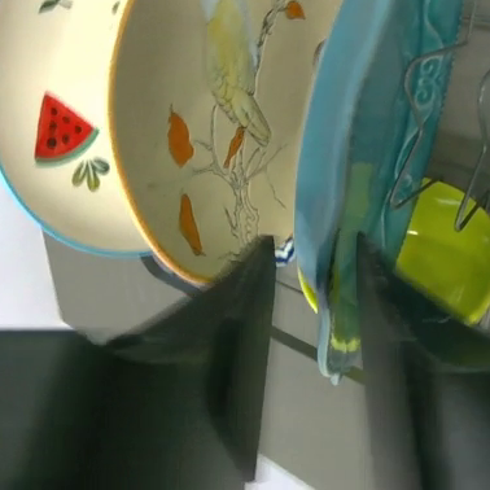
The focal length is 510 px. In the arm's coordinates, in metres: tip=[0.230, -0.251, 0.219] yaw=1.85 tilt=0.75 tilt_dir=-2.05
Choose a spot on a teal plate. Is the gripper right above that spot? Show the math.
Teal plate: pixel (345, 173)
Spot straight below the gripper: (313, 244)
Error right in the picture ≈ 0.011 m
Error up in the picture ≈ 0.025 m
Picture right, in the arm's axes = (cos(yaw), sin(yaw)) = (cos(1.85), sin(1.85)) = (-0.276, 0.961)
Picture up, in the arm's axes = (-sin(yaw), cos(yaw)) = (-0.961, -0.276)
Move = error right × picture right + error up × picture up = 0.011 × (-0.276, 0.961) + 0.025 × (-0.961, -0.276) = (-0.027, 0.004) m
New position = tip + move = (0.230, -0.251) + (-0.027, 0.004) = (0.203, -0.247) m
Length of the move = √((-0.027)² + 0.004²) = 0.027 m
Lined up (within 0.02 m)? 0.027 ≥ 0.02, so no
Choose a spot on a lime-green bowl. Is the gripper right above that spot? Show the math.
Lime-green bowl: pixel (454, 266)
Spot straight below the gripper: (313, 244)
Error right in the picture ≈ -0.001 m
Error up in the picture ≈ -0.080 m
Picture right, in the arm's axes = (cos(yaw), sin(yaw)) = (cos(1.85), sin(1.85)) = (-0.276, 0.961)
Picture up, in the arm's axes = (-sin(yaw), cos(yaw)) = (-0.961, -0.276)
Move = error right × picture right + error up × picture up = -0.001 × (-0.276, 0.961) + (-0.080) × (-0.961, -0.276) = (0.077, 0.021) m
New position = tip + move = (0.230, -0.251) + (0.077, 0.021) = (0.307, -0.230) m
Length of the move = √(0.077² + 0.021²) = 0.080 m
Lined up (within 0.02 m)? 0.080 ≥ 0.02, so no
